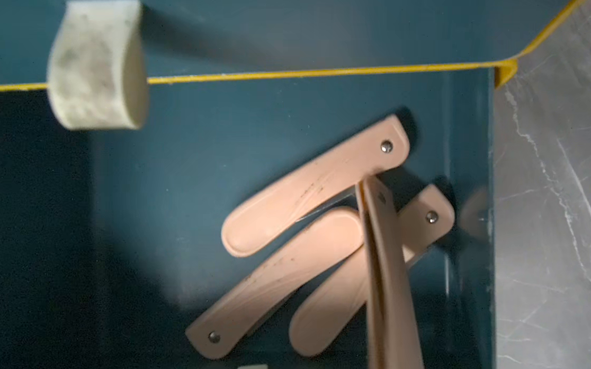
- Which has more distance from the camera: pixel (269, 212) or pixel (540, 36)?
[a] pixel (540, 36)
[b] pixel (269, 212)
- b
- Which has more distance from the camera: pixel (178, 248) or pixel (88, 72)?
[a] pixel (88, 72)
[b] pixel (178, 248)
- b
- Which has more distance from the camera: pixel (73, 15) or pixel (217, 284)?
[a] pixel (73, 15)
[b] pixel (217, 284)
- b
- depth from camera for pixel (72, 87)
[a] 76 millimetres
[b] 46 millimetres
- a
